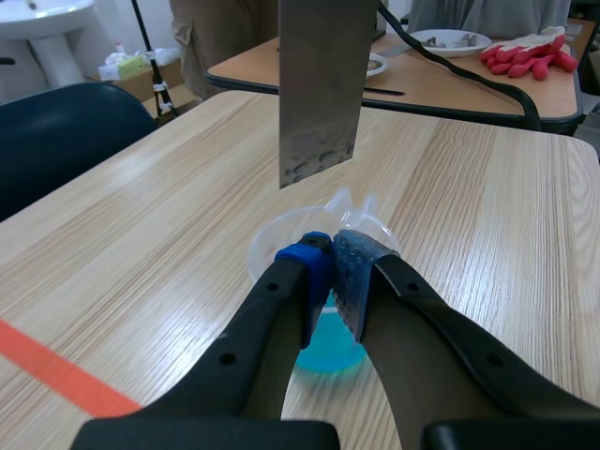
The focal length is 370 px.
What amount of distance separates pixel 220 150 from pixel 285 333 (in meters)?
0.463

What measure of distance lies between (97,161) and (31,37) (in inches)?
73.45

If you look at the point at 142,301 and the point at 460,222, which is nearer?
the point at 142,301

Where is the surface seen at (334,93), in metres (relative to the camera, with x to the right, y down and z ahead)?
(0.013, -0.056, 0.149)

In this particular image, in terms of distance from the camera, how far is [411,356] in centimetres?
8.9

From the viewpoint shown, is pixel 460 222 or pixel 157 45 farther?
pixel 157 45

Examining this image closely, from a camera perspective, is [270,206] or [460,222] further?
[270,206]

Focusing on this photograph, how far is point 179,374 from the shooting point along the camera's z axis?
0.263 metres

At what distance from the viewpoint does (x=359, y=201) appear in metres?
0.409

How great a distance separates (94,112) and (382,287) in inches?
23.46

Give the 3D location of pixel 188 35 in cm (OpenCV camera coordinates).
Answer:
(-32.4, -56.2, 103.9)

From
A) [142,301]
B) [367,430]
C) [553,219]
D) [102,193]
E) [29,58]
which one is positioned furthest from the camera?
[29,58]

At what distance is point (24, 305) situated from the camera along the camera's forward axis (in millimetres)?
320

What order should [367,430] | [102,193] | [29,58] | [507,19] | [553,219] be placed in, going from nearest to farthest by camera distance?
[367,430]
[553,219]
[102,193]
[507,19]
[29,58]

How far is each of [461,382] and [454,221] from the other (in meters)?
0.330

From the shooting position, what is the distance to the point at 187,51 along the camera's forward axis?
1089mm

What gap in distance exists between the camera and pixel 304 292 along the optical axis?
0.346ft

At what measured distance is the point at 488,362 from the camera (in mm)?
68

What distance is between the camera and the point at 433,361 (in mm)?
80

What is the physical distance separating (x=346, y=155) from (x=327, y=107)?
33 mm

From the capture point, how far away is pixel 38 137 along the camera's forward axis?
508 mm

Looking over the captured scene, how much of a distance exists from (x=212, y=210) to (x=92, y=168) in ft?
0.860

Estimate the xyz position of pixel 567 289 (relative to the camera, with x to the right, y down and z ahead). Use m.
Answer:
(0.219, 0.047, 0.301)
